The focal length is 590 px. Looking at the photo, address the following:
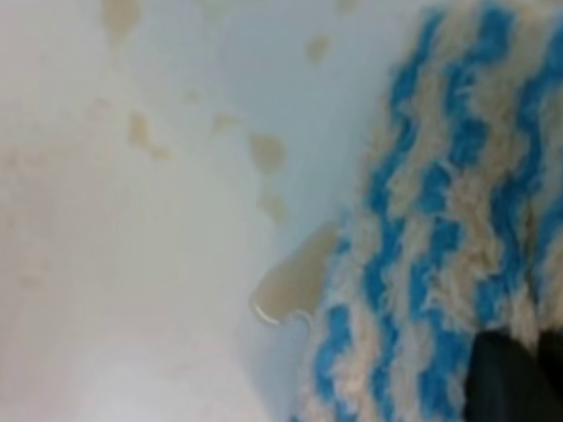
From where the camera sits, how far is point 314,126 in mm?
156

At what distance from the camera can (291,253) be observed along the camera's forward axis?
160mm

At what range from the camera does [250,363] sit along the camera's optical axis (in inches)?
6.48

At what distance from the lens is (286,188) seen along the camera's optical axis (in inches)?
6.25

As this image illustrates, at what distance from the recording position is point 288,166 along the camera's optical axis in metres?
0.16

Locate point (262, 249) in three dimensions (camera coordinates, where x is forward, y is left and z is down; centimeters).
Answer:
(16.1, 0.5, 1.1)

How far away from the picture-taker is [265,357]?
164mm

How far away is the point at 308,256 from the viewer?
0.520 feet

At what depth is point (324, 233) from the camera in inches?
6.19

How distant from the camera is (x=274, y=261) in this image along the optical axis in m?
0.16
